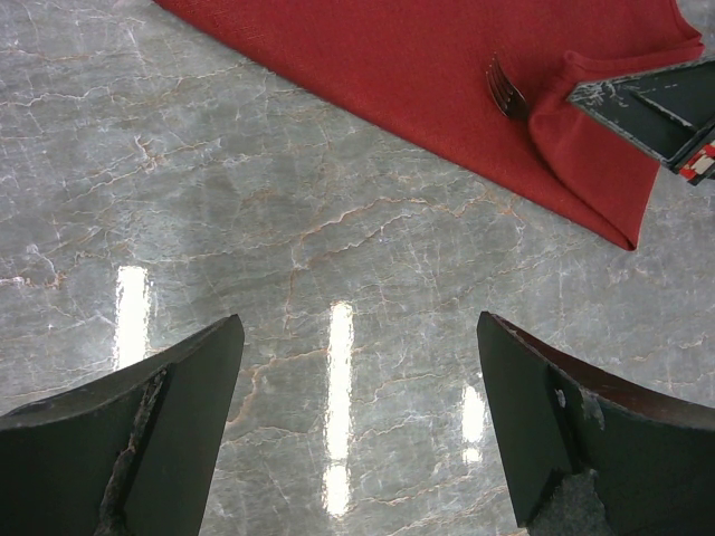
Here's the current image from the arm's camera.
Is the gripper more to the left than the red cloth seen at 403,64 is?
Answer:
yes
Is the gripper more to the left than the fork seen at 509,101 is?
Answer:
yes
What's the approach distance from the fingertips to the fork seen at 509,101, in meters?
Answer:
Approx. 0.255 m.
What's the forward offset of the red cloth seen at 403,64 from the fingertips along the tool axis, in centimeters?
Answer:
24.7 cm more.
